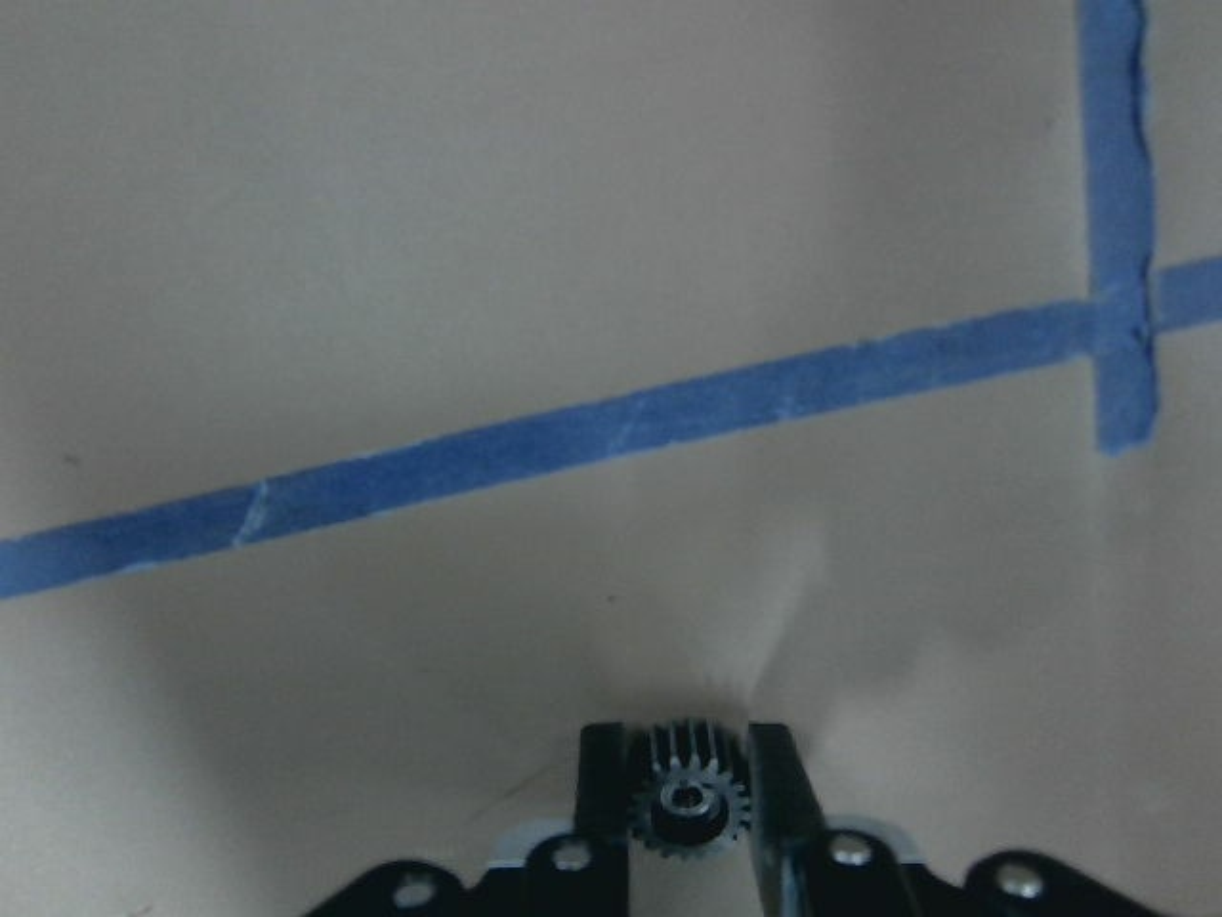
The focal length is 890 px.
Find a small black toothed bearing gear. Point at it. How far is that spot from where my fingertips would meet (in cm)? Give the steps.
Where the fingertips would meet: at (684, 779), depth ~ 16.0 cm
Small black toothed bearing gear: at (680, 801), depth ~ 12.9 cm
Forward = object depth - fingertip depth = 12.9 - 16.0 = -3.1 cm
Right of the fingertips ~ -0.3 cm
Down from the fingertips ~ -0.8 cm
Straight-line distance = sqrt(forward**2 + right**2 + down**2) = sqrt((-3.1)**2 + (-0.3)**2 + (-0.8)**2) = 3.2 cm
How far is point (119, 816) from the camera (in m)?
0.164
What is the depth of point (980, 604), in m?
0.151
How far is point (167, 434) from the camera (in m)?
0.140
